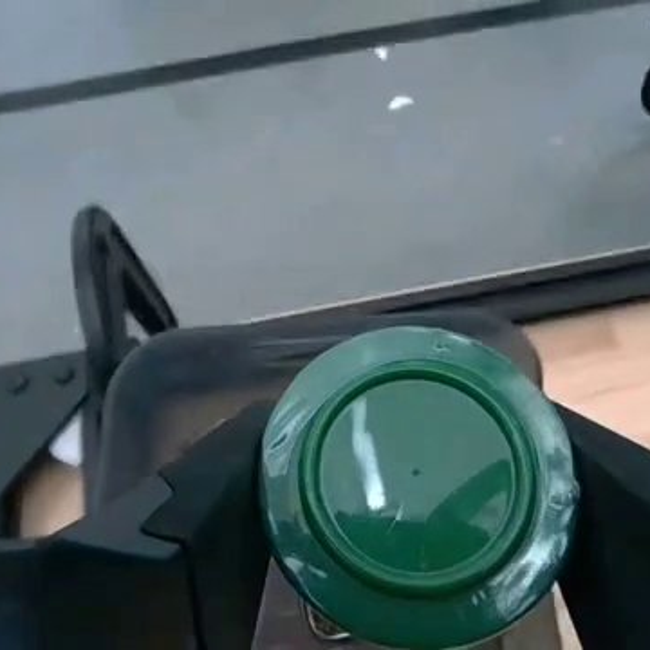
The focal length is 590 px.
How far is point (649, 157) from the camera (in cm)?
132.9
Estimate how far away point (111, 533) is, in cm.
5.9
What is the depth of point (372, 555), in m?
0.073
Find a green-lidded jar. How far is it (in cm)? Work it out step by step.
Pixel: (419, 488)
Edges: (262, 487), (576, 487)
Apparent size = 576 - 262 = 314 px
True size ~ 4.2 cm
Distance from the camera = focal length * true size / apparent size = 590 * 4.2 / 314 = 7.9 cm
